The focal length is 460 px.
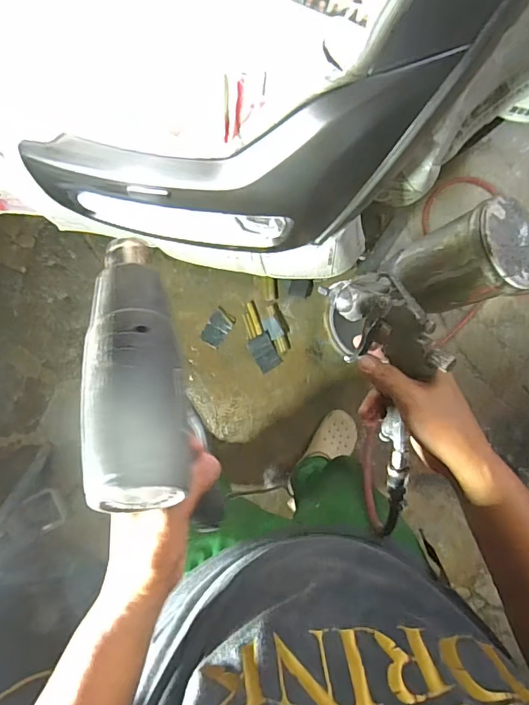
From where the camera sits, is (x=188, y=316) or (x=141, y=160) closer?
(x=141, y=160)

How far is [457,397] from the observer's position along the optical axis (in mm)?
403

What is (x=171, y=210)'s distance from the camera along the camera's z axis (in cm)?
87.5

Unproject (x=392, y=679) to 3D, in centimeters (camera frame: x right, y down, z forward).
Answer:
(7.8, 20.0, 28.1)

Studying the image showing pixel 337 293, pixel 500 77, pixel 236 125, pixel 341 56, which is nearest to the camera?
pixel 337 293

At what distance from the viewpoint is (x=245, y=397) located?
1401 millimetres

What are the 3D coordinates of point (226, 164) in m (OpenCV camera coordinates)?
(-0.055, -0.269, 0.658)

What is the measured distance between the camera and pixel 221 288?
1412 mm

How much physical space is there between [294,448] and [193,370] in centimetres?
38.7

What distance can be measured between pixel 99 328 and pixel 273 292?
3.541ft

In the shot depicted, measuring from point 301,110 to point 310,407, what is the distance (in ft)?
3.07

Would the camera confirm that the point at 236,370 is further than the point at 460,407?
Yes

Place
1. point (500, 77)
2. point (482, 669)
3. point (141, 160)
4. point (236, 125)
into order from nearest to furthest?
1. point (482, 669)
2. point (236, 125)
3. point (141, 160)
4. point (500, 77)

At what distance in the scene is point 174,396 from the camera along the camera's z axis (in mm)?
321

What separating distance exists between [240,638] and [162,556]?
76 mm

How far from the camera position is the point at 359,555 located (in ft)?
1.25

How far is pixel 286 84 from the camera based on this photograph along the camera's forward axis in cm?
54.7

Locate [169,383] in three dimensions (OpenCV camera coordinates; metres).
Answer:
(-0.067, 0.022, 0.323)

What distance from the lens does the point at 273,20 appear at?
0.49 m

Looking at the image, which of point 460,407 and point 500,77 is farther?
point 500,77

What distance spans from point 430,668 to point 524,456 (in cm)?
131.6

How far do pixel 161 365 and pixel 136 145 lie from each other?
1.663ft

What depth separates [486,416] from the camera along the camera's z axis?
1.40 metres
